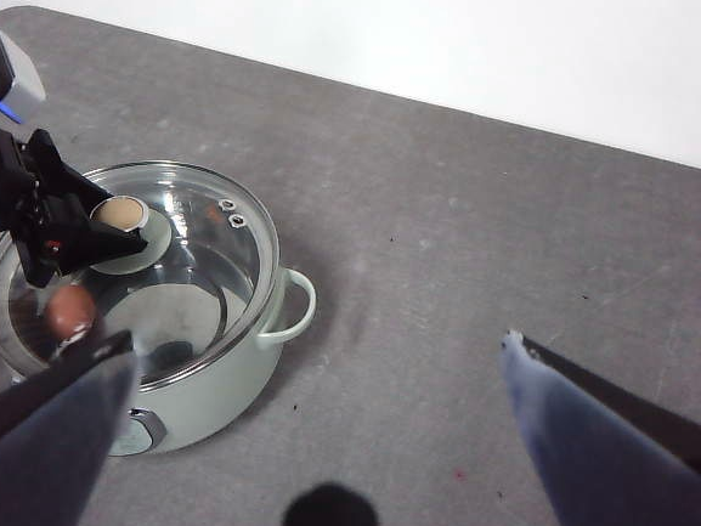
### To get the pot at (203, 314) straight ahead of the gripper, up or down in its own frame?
Down

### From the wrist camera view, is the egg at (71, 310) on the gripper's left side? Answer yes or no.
Yes

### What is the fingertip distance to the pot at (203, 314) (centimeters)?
42.3cm

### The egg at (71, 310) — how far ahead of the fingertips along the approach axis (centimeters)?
33.1cm

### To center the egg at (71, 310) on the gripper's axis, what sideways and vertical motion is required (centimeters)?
Left by 22.9cm, down by 17.1cm

